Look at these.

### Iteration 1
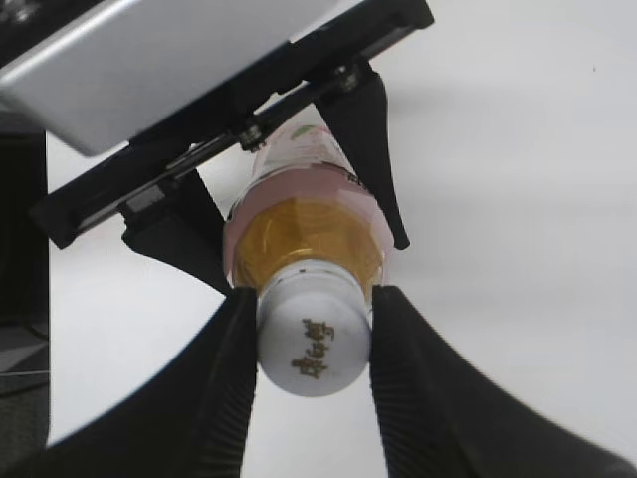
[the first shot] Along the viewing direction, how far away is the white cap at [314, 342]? 11.1 centimeters

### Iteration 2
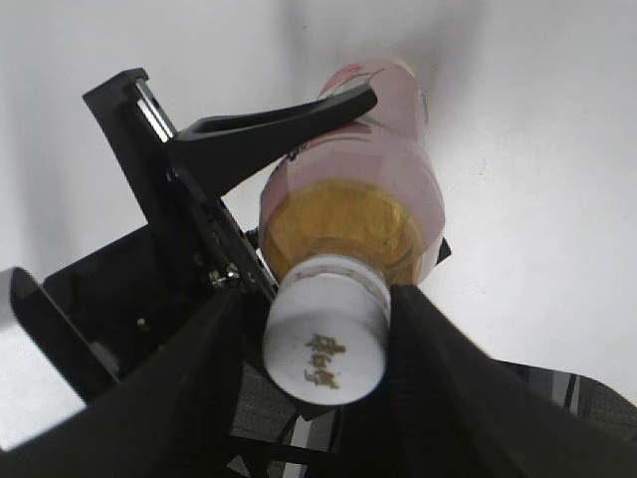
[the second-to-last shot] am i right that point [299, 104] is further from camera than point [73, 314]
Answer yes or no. No
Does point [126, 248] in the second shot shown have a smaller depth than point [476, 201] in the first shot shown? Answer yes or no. Yes
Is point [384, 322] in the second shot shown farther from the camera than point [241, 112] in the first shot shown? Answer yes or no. No
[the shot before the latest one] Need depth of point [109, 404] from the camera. 31.2 centimeters
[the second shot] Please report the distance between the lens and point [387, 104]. 20.8 centimeters
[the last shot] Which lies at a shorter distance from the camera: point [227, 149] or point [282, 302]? Point [282, 302]
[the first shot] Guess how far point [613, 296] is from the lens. 34.7 centimeters
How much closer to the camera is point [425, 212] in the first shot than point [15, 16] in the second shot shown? 5.7 centimeters
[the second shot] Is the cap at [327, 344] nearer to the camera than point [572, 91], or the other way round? The cap at [327, 344]
